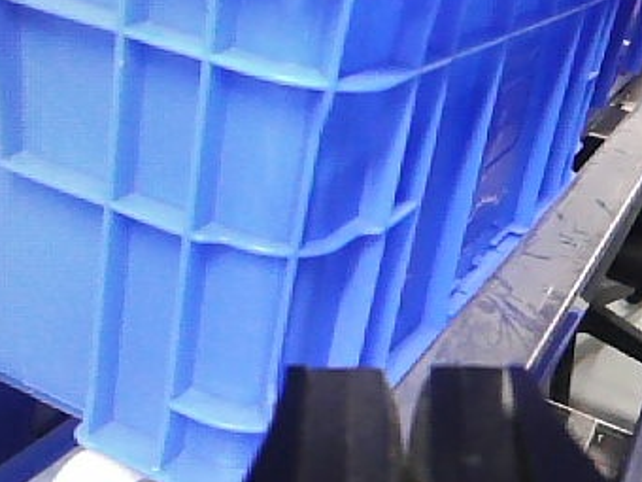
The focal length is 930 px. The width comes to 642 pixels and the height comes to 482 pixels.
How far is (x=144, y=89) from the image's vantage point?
0.808 feet

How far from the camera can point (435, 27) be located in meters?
0.262

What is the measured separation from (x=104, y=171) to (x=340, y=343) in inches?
3.37

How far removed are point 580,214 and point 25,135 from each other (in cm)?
31.9

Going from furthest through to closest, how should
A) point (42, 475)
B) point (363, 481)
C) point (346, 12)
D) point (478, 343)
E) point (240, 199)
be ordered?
1. point (478, 343)
2. point (42, 475)
3. point (240, 199)
4. point (346, 12)
5. point (363, 481)

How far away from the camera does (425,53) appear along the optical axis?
258 mm

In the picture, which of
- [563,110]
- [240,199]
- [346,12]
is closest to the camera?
[346,12]

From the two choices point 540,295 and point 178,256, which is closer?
point 178,256

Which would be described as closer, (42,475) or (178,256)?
(178,256)

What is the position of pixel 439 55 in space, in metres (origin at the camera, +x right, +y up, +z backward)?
(0.034, 0.054, -0.273)

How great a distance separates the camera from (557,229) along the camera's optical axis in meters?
0.480

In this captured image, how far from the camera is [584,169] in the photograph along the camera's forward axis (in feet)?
1.876

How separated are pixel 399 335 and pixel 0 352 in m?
0.133

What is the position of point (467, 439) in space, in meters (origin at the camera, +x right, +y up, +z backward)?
(0.015, -0.020, -0.098)

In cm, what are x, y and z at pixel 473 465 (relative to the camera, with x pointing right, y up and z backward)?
(1.5, -2.2, -9.3)

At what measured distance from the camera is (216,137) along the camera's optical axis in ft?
0.787

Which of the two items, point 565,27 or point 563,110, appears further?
point 563,110

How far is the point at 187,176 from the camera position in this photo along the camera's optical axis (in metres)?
0.250

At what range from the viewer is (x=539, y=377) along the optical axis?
36.9cm

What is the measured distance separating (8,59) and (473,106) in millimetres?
153

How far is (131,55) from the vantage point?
0.787 feet

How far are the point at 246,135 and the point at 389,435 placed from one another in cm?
14.9

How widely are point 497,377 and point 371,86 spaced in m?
0.134
